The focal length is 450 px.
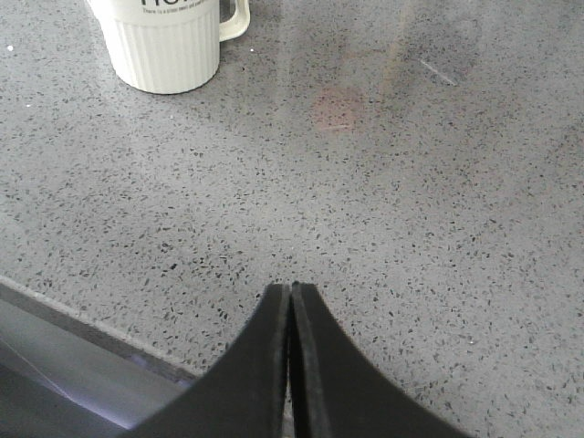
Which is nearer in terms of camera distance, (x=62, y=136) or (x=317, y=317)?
(x=317, y=317)

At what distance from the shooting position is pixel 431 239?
258mm

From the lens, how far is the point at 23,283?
8.60 inches

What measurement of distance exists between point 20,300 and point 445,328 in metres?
0.206

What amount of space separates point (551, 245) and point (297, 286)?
217mm

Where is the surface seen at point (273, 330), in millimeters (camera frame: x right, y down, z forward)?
(-3, 24, 88)

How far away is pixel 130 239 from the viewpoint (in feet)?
0.784

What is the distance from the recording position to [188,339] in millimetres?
211

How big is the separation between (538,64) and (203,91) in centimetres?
28.0

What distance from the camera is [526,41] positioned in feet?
1.305

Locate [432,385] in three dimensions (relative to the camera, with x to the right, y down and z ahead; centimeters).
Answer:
(6.6, 8.1, 20.8)

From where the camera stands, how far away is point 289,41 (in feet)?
1.180

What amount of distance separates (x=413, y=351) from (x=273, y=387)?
0.543 ft

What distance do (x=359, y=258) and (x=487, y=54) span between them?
24.3cm

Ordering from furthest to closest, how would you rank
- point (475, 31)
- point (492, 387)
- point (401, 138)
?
point (475, 31), point (401, 138), point (492, 387)

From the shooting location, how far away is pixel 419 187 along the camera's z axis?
282 mm

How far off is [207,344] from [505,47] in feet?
1.146

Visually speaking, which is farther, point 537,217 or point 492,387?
point 537,217

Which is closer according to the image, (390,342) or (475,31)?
(390,342)

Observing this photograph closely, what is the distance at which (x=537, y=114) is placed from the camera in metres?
0.341

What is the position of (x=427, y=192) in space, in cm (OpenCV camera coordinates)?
(8.6, -1.0, 28.0)

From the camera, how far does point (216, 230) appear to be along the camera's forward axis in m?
0.247

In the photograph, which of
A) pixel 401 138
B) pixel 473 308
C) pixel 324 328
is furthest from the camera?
pixel 401 138
